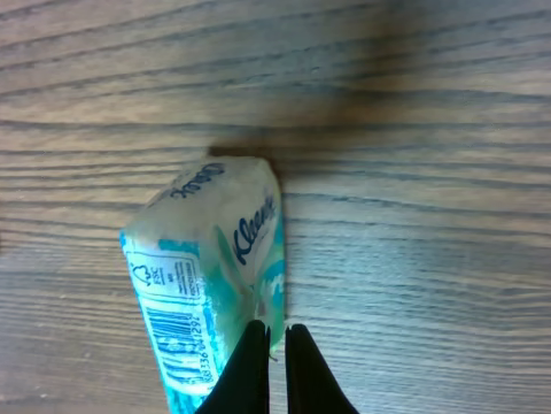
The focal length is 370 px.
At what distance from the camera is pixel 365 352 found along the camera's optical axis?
0.503 ft

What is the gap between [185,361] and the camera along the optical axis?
0.094 metres

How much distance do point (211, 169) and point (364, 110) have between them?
0.048 metres

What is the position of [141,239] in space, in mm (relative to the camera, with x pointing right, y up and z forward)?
(-29, -7, 83)

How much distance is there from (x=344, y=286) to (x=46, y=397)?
19.2cm

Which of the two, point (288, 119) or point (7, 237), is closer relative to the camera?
point (288, 119)

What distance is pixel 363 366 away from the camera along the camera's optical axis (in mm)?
158

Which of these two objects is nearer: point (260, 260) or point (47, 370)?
point (260, 260)

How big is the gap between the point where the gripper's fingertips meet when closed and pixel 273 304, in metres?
0.036

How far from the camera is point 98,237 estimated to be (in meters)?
0.152

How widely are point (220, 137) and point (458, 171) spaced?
0.075 meters

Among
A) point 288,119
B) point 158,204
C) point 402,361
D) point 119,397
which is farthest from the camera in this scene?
point 119,397

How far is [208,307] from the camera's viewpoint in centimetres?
8.6

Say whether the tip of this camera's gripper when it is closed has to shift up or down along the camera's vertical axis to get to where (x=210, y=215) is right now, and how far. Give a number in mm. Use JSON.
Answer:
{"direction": "up", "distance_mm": 32}

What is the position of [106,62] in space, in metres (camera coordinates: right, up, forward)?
(-0.053, 0.045, 0.118)

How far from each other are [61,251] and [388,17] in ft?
0.500

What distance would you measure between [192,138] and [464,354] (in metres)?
0.132

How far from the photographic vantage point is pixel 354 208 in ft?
0.408

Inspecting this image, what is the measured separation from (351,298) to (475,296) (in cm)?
4.4

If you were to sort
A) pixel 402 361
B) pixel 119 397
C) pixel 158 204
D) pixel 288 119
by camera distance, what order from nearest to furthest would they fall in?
pixel 158 204
pixel 288 119
pixel 402 361
pixel 119 397

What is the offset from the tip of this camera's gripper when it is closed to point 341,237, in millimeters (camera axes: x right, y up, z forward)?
(20, 24, 36)

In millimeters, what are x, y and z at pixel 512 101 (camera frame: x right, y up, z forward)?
(66, 29, 100)

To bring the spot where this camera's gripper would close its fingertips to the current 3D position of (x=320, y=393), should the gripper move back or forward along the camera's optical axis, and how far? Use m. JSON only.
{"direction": "back", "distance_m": 0.034}

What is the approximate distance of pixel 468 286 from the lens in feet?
0.425

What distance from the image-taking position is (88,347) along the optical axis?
187mm

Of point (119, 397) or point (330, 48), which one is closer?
point (330, 48)

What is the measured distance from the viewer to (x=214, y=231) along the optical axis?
0.087m
